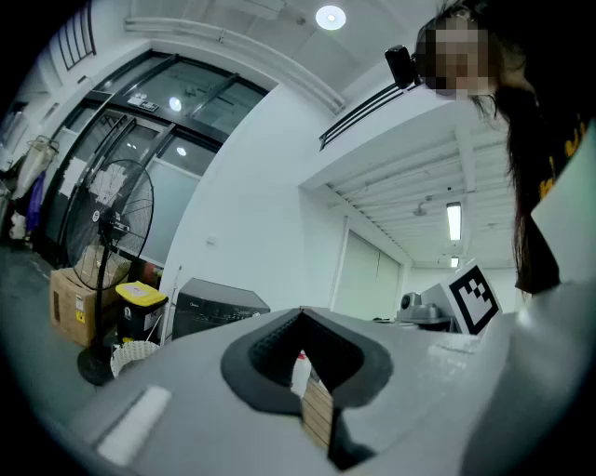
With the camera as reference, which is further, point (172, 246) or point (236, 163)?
point (236, 163)

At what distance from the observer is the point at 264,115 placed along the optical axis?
5.522ft

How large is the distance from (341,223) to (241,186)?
1709 mm

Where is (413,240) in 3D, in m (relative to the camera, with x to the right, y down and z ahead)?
(2.803, -0.003, 2.932)

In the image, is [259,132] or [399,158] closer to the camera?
[399,158]

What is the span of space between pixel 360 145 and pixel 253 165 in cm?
126.1

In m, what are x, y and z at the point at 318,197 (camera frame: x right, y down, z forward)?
(0.283, -0.681, 2.150)

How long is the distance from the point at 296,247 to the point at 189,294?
1380 mm

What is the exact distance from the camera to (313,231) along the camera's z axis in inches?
80.66

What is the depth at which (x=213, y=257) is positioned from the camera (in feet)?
4.323

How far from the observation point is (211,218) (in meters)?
1.327

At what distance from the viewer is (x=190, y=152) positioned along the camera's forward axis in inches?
57.87

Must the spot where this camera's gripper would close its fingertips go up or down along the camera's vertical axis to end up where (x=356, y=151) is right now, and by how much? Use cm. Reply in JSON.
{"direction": "up", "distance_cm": 93.3}

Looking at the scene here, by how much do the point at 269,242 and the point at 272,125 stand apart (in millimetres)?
1788

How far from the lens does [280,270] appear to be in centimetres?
173.1

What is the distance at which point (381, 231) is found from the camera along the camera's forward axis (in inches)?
120.96

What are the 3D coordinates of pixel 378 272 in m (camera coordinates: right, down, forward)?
(2.032, 0.854, 3.355)

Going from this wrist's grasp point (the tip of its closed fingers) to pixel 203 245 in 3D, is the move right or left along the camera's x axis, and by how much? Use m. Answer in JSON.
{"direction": "left", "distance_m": 1.009}

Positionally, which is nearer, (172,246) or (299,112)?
(172,246)

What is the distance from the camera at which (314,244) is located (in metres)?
2.048

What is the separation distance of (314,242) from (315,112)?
266.8 centimetres

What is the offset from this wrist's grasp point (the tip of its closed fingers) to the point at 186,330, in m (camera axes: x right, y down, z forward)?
(-0.653, 0.457, 0.467)

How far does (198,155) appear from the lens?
153.4 centimetres

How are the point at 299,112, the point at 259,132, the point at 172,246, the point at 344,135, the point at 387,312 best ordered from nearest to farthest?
the point at 172,246
the point at 344,135
the point at 259,132
the point at 299,112
the point at 387,312

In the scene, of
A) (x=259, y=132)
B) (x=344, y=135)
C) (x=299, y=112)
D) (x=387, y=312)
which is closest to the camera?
(x=344, y=135)

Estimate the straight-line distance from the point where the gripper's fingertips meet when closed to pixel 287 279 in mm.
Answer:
1733

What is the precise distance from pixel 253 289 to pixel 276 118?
2.538 m
